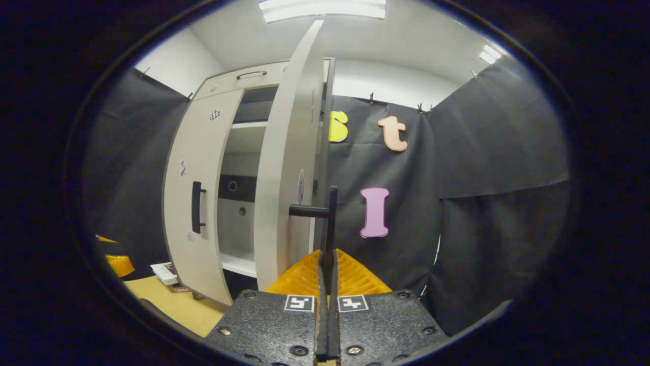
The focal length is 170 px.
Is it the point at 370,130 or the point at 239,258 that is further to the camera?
the point at 370,130

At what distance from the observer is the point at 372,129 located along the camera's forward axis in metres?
0.864

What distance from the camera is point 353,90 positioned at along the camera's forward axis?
91.8cm

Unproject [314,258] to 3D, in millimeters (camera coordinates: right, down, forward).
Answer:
(-9, 67, 123)

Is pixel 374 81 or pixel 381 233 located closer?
pixel 381 233

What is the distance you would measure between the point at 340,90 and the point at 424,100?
0.634m

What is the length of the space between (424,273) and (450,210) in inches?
17.67

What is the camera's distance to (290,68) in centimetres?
9.9

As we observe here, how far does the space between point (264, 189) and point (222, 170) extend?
64.8cm

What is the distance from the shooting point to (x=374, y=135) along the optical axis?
2.799 ft

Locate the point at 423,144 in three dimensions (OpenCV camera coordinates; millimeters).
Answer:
(590, -294, 829)

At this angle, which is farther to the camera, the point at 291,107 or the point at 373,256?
the point at 373,256

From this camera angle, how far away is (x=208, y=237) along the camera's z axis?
0.303 metres

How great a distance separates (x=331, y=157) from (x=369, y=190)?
27.6 cm

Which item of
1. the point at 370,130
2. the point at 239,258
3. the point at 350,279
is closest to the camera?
the point at 350,279

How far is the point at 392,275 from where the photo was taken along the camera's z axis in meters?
0.732

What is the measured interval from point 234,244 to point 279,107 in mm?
670

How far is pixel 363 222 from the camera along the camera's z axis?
0.779 meters

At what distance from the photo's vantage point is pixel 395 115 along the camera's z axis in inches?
34.45

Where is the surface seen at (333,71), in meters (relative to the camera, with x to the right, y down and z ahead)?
(0.021, -0.362, 0.342)

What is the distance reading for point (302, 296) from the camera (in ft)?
0.215

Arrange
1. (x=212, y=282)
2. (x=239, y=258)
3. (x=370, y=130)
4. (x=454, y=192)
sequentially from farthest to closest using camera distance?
(x=370, y=130) → (x=454, y=192) → (x=239, y=258) → (x=212, y=282)

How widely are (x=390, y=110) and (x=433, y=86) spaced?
635mm
